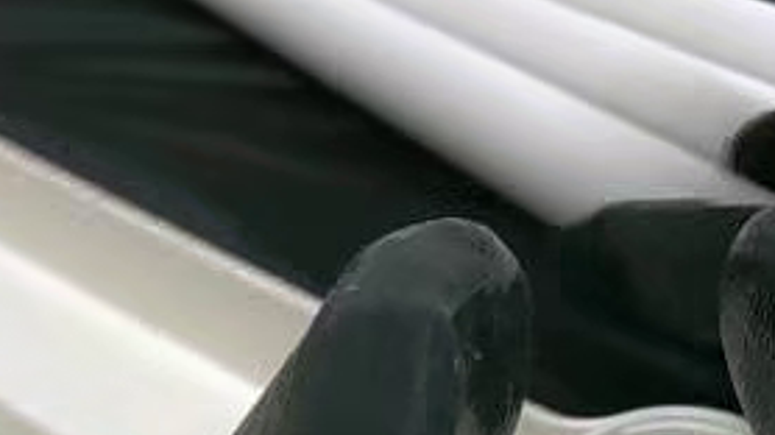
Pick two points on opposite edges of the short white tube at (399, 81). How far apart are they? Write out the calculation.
True span ≈ 2.9 cm
Edge pixels: (382, 117), (426, 27)
Span in the image = √((426 − 382)² + (117 − 27)²) = 100 px
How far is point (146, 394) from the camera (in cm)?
23.9
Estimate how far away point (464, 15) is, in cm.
33.0
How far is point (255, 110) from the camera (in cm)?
33.5
